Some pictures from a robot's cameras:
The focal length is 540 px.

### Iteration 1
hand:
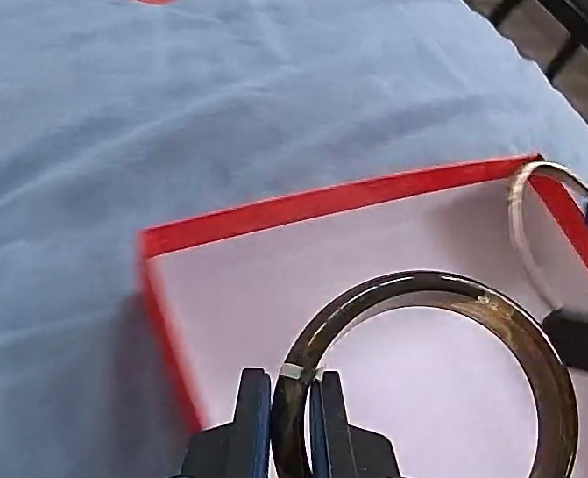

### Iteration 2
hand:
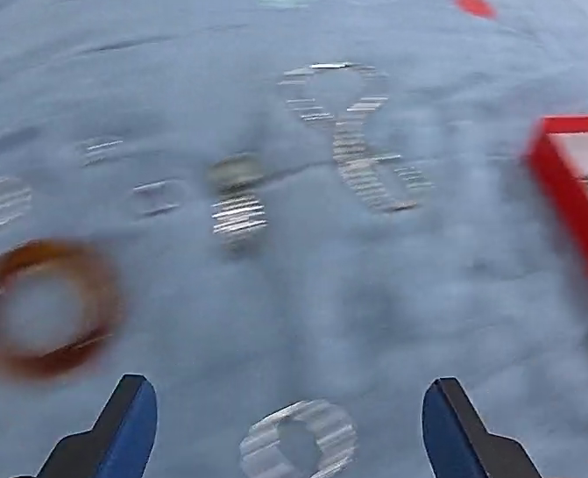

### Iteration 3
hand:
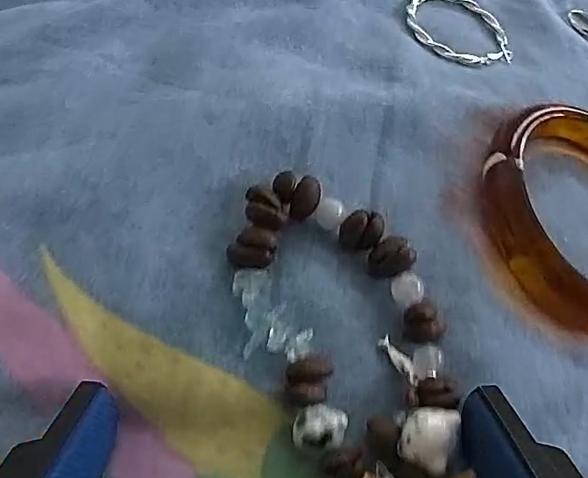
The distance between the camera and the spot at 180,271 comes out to 0.123 m.
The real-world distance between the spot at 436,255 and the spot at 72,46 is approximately 0.122 m.
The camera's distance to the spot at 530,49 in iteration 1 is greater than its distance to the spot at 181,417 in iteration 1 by 1.394 m.
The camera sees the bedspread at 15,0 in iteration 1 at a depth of 0.281 m.
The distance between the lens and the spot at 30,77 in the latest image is 0.140 m.
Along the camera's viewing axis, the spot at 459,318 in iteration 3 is 0.129 m out.
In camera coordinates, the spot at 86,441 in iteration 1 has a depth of 0.157 m.
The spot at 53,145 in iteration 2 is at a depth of 0.319 m.
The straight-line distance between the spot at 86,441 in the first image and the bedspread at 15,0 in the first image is 0.269 m.
